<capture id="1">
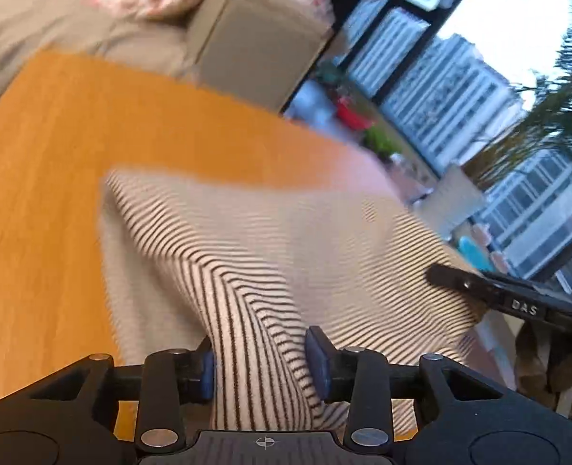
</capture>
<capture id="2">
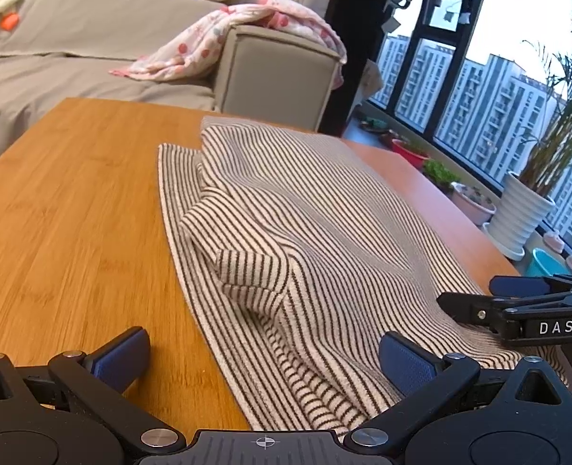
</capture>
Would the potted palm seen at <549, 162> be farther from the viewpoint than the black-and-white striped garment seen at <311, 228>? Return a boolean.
True
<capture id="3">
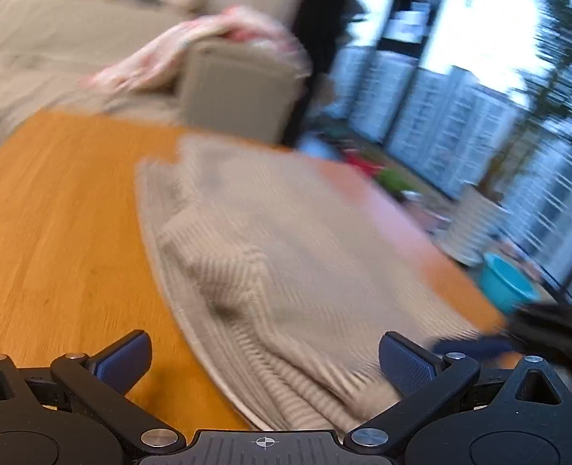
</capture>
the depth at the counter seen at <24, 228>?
Roughly 8.0 in.
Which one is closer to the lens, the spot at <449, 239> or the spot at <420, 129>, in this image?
The spot at <449, 239>.
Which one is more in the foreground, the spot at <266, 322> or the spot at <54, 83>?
The spot at <266, 322>.
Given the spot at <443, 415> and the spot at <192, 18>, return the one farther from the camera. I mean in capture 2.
The spot at <192, 18>.
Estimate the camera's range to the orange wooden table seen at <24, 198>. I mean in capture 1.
Roughly 6.9 in.
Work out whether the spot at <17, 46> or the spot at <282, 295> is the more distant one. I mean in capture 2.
The spot at <17, 46>.
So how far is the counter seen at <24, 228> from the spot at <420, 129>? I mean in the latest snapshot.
Roughly 117.4 in.
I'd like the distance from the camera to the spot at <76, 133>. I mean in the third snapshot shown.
Roughly 14.5 in.
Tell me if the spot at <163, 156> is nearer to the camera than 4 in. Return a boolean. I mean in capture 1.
False
